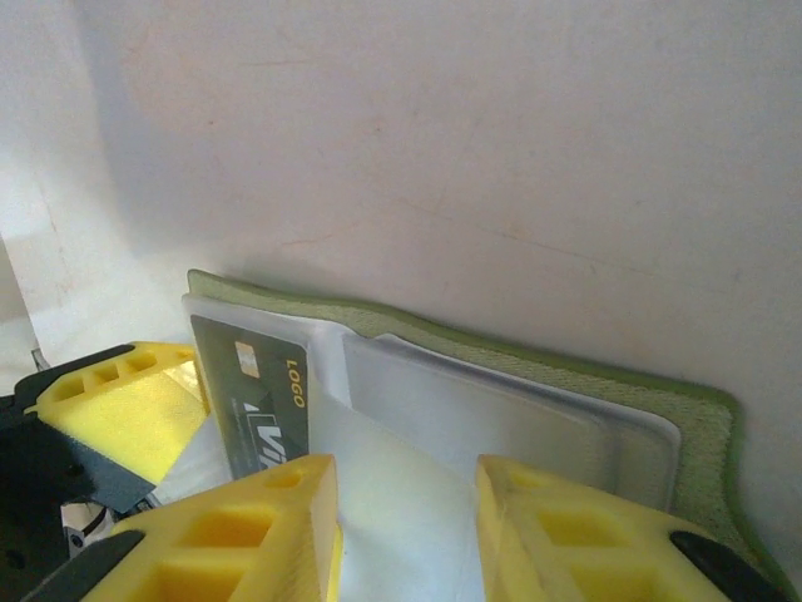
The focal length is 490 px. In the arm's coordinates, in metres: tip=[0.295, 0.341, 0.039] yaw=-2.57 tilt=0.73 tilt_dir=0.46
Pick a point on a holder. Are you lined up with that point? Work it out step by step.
Holder: pixel (564, 370)
Spot straight below the gripper: (468, 427)
Offset right in the image ≈ 0.019 m
Offset up in the image ≈ 0.020 m
Image right, in the arm's axes = (cos(yaw), sin(yaw)) = (cos(-2.57), sin(-2.57)) = (-0.841, -0.541)
Image up, in the arm's axes = (-sin(yaw), cos(yaw)) = (0.541, -0.841)
Move = offset right × image right + offset up × image up = 0.019 × (-0.841, -0.541) + 0.020 × (0.541, -0.841) = (-0.005, -0.027) m
Target = tip + move = (0.295, 0.341) + (-0.005, -0.027) = (0.290, 0.314) m
Length of the move = √((-0.005)² + (-0.027)²) = 0.027 m
Lined up (within 0.02 m)? 0.027 ≥ 0.02, so no
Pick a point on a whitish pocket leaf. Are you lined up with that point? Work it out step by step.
Whitish pocket leaf: pixel (401, 502)
Spot straight below the gripper: (468, 427)
Offset right in the image ≈ -0.018 m
Offset up in the image ≈ -0.034 m
Image right, in the arm's axes = (cos(yaw), sin(yaw)) = (cos(-2.57), sin(-2.57)) = (-0.841, -0.541)
Image up, in the arm's axes = (-sin(yaw), cos(yaw)) = (0.541, -0.841)
Move = offset right × image right + offset up × image up = -0.018 × (-0.841, -0.541) + (-0.034) × (0.541, -0.841) = (-0.003, 0.038) m
Target = tip + move = (0.295, 0.341) + (-0.003, 0.038) = (0.292, 0.379) m
Length of the move = √((-0.003)² + 0.038²) = 0.038 m
Lined up (within 0.02 m)? 0.038 ≥ 0.02, so no
